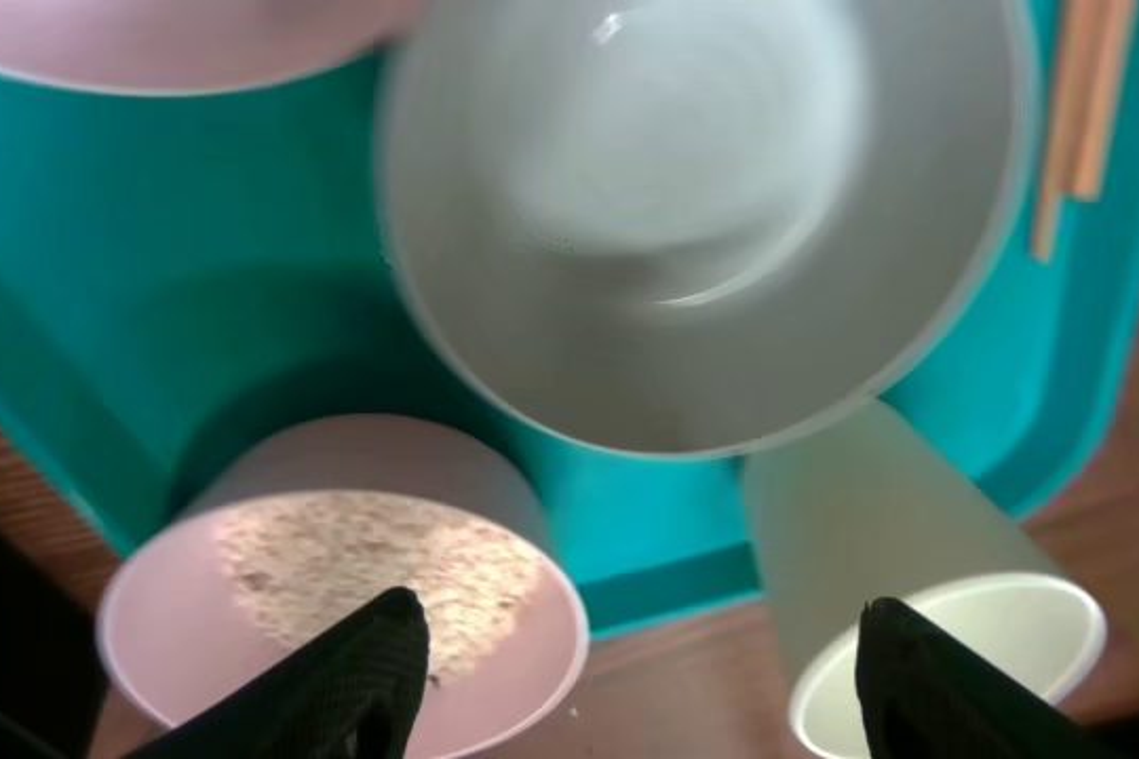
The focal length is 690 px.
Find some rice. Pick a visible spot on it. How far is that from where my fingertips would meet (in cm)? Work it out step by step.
Where the fingertips would meet: pixel (637, 624), depth ≈ 9.5 cm
Rice: pixel (317, 549), depth ≈ 21.1 cm
Forward = object depth − fingertip depth = 21.1 − 9.5 = 11.6 cm
Right of the fingertips ≈ -10.0 cm
Down from the fingertips ≈ 1.8 cm
Total distance = √(forward² + right² + down²) = √(11.6² + (-10.0)² + 1.8²) = 15.4 cm
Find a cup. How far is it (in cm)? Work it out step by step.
Position in the image: (876, 526)
Edges: (770, 607), (1023, 534)
Size in pixels = √((1023 − 770)² + (607 − 534)²) = 263 px
Real size ≈ 6.4 cm
Distance from the camera = focal length × real size / size in pixels = 690 × 6.4 / 263 = 16.8 cm
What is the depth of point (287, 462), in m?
0.172
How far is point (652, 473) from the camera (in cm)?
22.6
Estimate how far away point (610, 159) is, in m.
0.162
